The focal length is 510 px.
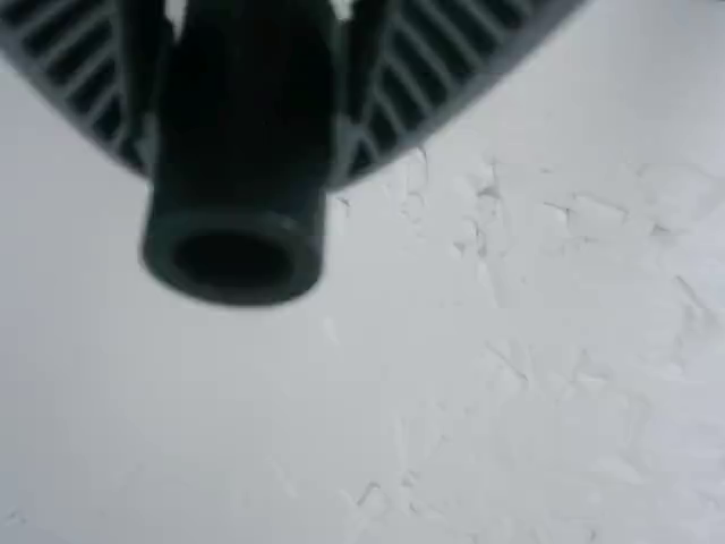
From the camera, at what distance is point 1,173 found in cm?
22.8

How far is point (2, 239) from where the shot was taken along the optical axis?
229 mm
